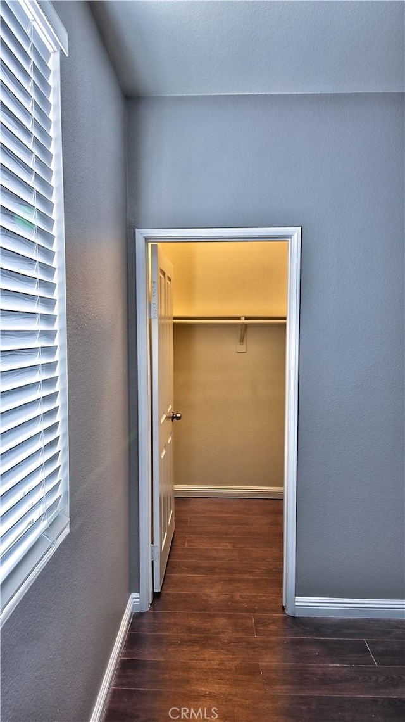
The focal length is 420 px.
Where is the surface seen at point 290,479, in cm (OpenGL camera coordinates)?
(46, -62, -221)

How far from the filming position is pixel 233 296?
12.2 ft

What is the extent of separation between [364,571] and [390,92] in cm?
244

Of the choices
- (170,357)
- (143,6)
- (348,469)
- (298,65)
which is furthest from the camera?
(170,357)

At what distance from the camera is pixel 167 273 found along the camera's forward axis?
267cm

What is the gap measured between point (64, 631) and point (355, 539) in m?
1.56

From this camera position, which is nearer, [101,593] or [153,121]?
[101,593]

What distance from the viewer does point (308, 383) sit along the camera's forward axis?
2.19m

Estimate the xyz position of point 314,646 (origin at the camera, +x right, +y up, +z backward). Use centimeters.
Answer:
(53, -136, -201)

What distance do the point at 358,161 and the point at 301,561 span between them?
2082mm

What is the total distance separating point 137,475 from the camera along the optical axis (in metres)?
2.23

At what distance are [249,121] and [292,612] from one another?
254 centimetres

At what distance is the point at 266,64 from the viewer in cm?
185

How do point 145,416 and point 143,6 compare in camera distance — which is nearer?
point 143,6

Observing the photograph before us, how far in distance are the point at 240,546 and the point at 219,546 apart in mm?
140

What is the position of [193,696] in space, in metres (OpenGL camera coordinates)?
(-0.04, -1.36, -1.70)

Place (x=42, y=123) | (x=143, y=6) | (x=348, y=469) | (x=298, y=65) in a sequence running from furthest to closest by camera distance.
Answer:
(x=348, y=469), (x=298, y=65), (x=143, y=6), (x=42, y=123)

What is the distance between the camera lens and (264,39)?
1.70 m

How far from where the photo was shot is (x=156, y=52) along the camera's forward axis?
69.6 inches

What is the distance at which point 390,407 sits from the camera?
2.18 m

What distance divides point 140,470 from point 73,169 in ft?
4.86

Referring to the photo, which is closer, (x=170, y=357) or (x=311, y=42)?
(x=311, y=42)

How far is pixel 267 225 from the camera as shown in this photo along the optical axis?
2133mm
